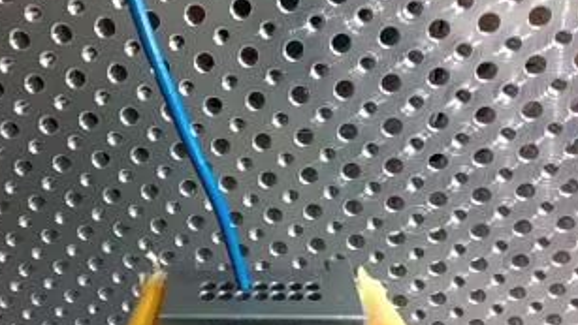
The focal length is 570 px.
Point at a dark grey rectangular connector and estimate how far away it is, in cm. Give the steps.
Pixel: (296, 316)
Opposite edges: (158, 315), (360, 307)
Size in the image = √((360 − 158)² + (315 − 307)²) = 202 px
Actual size ≈ 4.0 cm
Distance from the camera = focal length × actual size / size in the image = 570 × 4.0 / 202 = 11.3 cm
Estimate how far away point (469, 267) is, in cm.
29.3
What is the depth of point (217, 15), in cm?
24.1
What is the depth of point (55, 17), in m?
0.247
